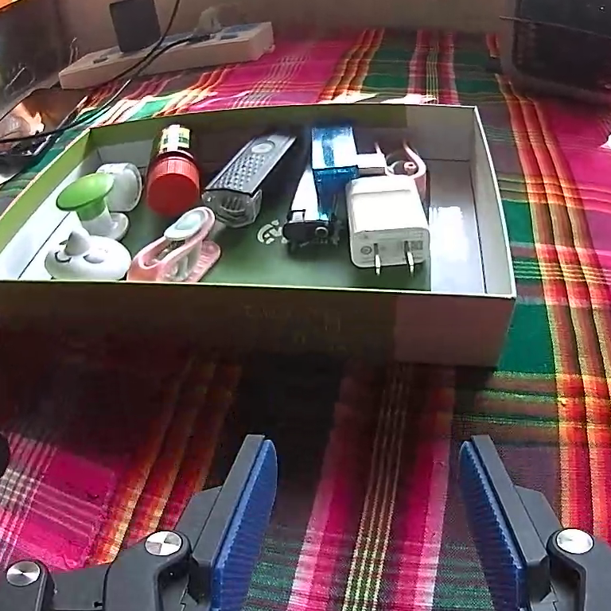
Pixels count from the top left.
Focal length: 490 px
From the camera's view, which side of the grey remote should I push, left or right, to slide it away from the white charger plug? Answer: Right
Which side of the grey remote, left or right in the camera view, faces away from the white charger plug? Answer: Left
